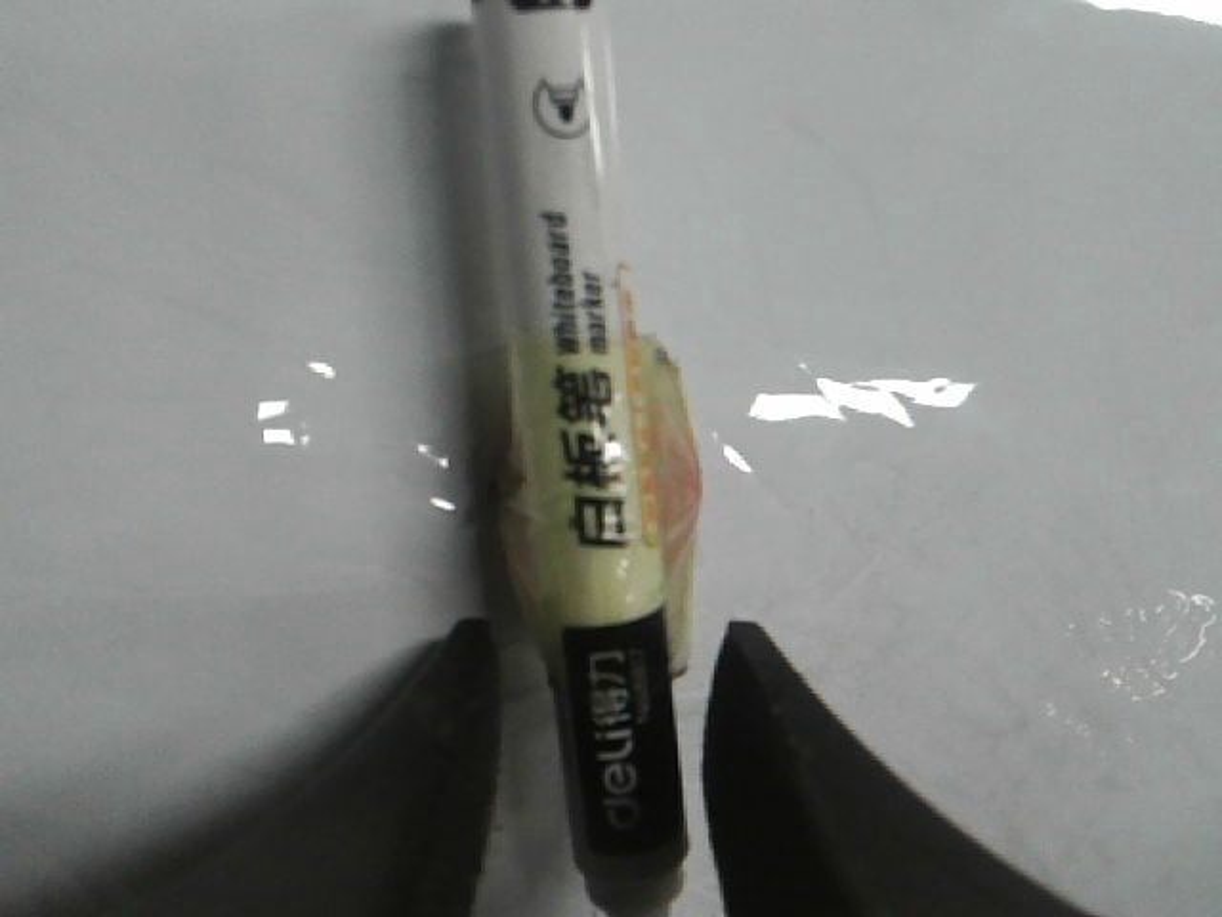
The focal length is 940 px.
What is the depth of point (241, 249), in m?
0.115
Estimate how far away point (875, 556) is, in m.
0.161
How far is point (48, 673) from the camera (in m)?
0.112
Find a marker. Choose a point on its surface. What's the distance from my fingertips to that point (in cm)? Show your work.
Where the fingertips would meet: at (609, 688), depth ≈ 11.6 cm
Marker: at (583, 501), depth ≈ 11.1 cm
Forward = object depth - fingertip depth = 11.1 - 11.6 = -0.5 cm
Right of the fingertips ≈ -0.3 cm
Down from the fingertips ≈ -2.3 cm
Distance = √(forward² + right² + down²) = √((-0.5)² + (-0.3)² + (-2.3)²) = 2.4 cm
